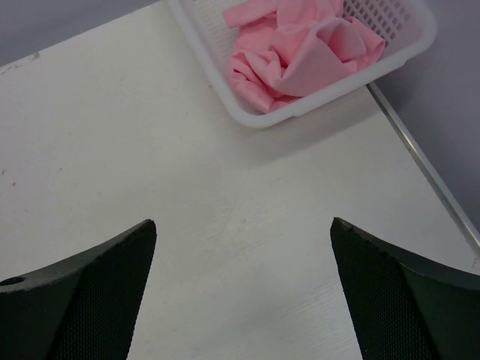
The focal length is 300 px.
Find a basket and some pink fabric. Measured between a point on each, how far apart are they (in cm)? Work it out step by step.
Basket: at (406, 22), depth ≈ 35.8 cm
Pink fabric: at (265, 67), depth ≈ 35.0 cm
Difference across the image ≈ 18.3 cm
Depth difference = 35.8 − 35.0 = 0.8 cm
Distance = √(difference across the image² + depth difference²) = √(18.3² + 0.8²) = 18.3 cm
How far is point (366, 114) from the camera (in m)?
0.423
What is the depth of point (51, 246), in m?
0.399
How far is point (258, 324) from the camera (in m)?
0.362
